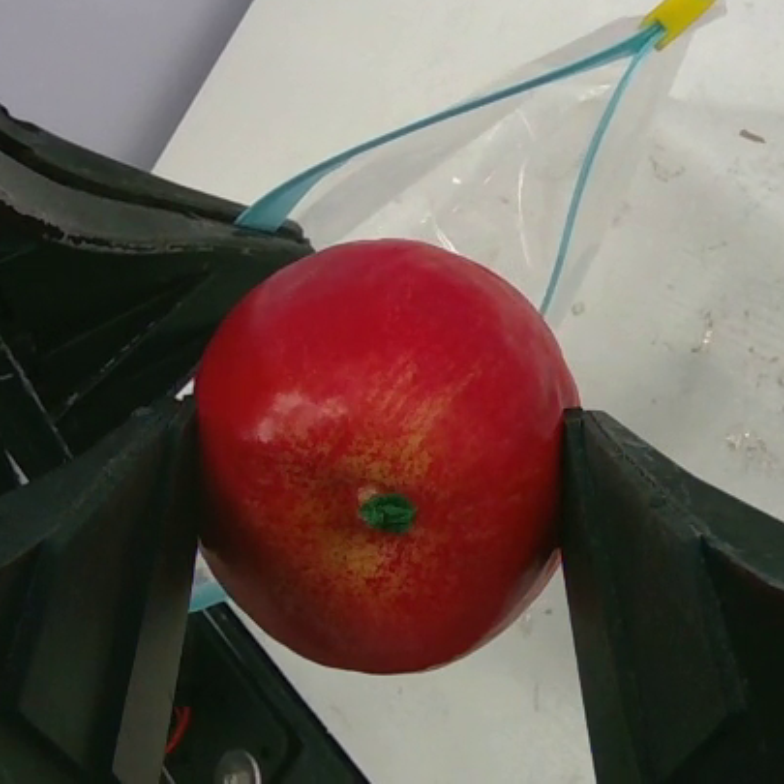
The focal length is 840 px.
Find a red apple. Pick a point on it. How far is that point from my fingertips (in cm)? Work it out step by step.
Where the fingertips would meet: at (381, 421), depth ≈ 14.9 cm
Red apple: at (388, 436), depth ≈ 12.2 cm
Ahead = object depth - fingertip depth = 12.2 - 14.9 = -2.7 cm
Right of the fingertips ≈ 0.2 cm
Down from the fingertips ≈ -0.1 cm
Total distance = sqrt(ahead^2 + right^2 + down^2) = sqrt((-2.7)^2 + 0.2^2 + (-0.1)^2) = 2.7 cm
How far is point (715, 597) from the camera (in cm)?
7.6
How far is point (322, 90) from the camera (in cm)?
54.9
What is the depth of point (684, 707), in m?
0.084
